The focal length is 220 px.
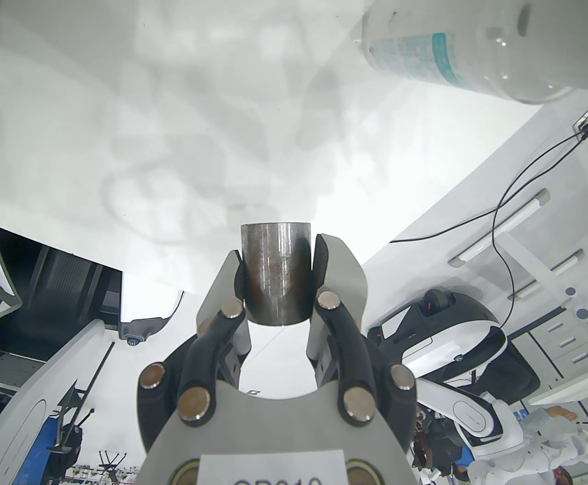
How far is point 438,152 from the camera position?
0.155m

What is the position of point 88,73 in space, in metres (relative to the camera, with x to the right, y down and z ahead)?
(-0.113, -0.096, 0.112)

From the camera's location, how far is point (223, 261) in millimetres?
215

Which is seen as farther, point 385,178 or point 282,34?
point 385,178

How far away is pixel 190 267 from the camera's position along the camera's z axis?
0.218 m

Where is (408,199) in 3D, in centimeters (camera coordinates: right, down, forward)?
(9.8, -3.5, 18.0)

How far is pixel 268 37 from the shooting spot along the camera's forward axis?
11.0 cm

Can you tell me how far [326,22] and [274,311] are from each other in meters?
0.147

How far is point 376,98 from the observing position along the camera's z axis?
13.1 cm

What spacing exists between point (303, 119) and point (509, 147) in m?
0.983

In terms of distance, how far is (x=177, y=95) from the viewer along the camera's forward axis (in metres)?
0.124

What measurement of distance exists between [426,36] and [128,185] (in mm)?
190

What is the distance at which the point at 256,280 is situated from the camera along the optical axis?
0.103 metres

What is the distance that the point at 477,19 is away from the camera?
49 mm

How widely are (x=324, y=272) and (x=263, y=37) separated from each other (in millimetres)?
125

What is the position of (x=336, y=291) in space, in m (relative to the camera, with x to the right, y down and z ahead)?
(0.019, 0.020, 0.091)

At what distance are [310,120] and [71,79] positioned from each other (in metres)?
0.140

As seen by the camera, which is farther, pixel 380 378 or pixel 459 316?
pixel 459 316

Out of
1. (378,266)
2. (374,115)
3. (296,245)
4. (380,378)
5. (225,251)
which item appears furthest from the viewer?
(378,266)

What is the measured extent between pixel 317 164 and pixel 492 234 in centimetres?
120.5

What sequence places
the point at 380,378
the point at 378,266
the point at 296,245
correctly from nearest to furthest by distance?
the point at 380,378, the point at 296,245, the point at 378,266

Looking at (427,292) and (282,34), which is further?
(427,292)

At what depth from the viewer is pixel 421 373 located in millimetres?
1217
